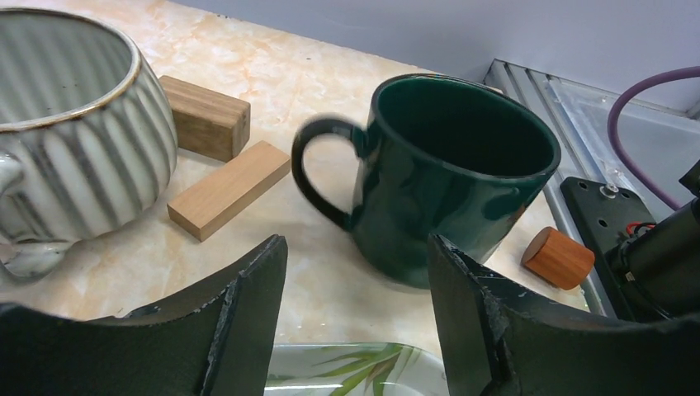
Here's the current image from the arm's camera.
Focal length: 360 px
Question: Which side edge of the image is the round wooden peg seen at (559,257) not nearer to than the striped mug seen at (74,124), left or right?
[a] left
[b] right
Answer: [a] left

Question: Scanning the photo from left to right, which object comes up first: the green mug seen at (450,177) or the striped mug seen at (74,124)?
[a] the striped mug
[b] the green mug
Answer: [a] the striped mug

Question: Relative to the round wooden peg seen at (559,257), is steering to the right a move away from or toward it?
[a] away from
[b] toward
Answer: [b] toward

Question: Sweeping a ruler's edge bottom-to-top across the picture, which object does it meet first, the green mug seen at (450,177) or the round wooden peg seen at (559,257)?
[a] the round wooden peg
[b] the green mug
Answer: [a] the round wooden peg

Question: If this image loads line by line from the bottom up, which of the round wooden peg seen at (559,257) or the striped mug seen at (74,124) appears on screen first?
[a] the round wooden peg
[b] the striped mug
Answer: [a] the round wooden peg

